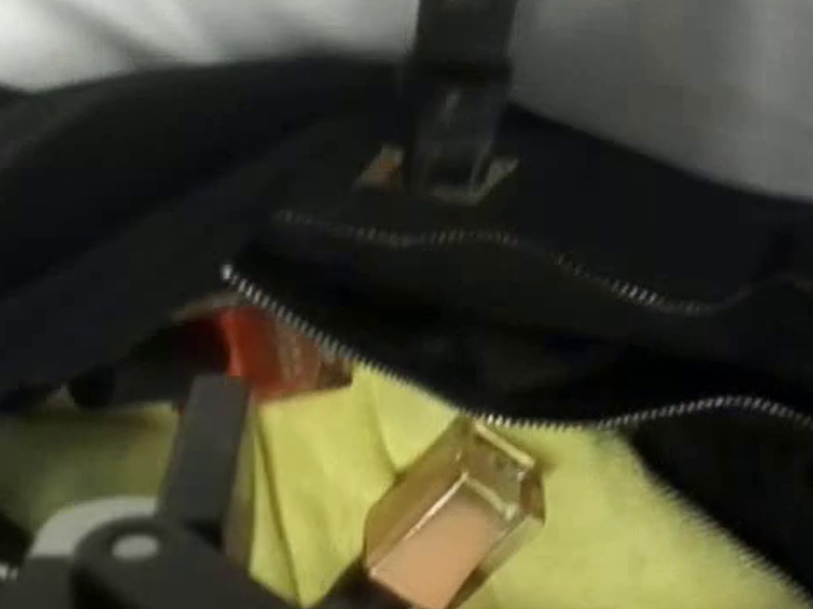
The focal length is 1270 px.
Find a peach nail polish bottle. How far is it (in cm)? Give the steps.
Location: (448, 533)
Endpoints: (385, 590), (518, 451)
Apparent size = sqrt((518 - 385)^2 + (590 - 451)^2) = 192 px
Real size ≈ 4.9 cm
Depth = focal length * real size / apparent size = 1270 * 4.9 / 192 = 32.4 cm
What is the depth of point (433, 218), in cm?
24.8
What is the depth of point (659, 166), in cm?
22.5
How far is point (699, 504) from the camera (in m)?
0.33
